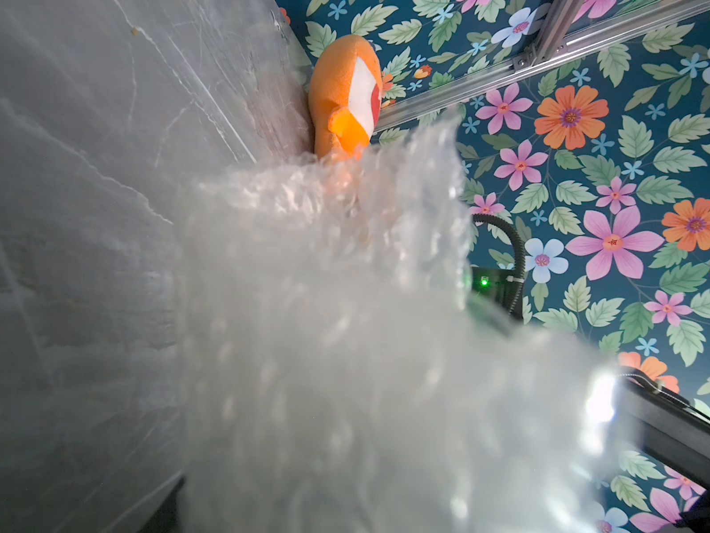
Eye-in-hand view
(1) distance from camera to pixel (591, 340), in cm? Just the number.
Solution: 65.8
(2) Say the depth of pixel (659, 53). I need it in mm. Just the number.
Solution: 613
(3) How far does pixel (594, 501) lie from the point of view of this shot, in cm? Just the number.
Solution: 67.1
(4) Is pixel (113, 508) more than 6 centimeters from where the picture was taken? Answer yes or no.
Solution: yes
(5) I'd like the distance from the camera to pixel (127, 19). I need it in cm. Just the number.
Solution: 13.3
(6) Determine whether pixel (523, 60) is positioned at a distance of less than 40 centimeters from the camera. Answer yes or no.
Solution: no
